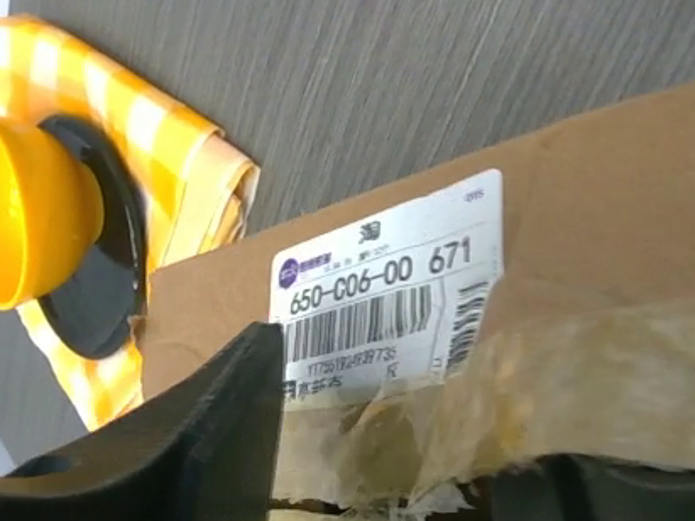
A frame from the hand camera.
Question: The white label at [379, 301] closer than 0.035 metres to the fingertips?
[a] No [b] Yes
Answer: b

